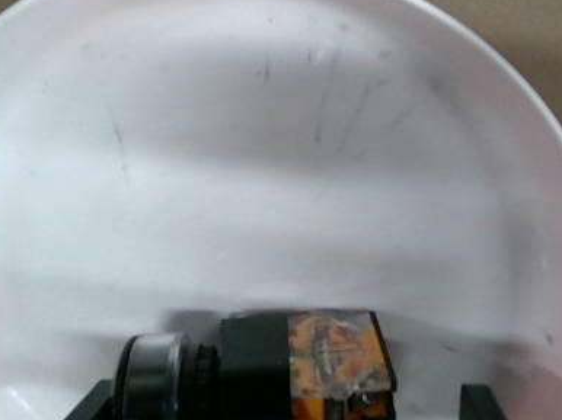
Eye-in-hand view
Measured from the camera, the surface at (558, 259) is 137 mm away.
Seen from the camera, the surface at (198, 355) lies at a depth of 144 mm.
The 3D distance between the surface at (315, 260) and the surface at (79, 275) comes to 68 mm.
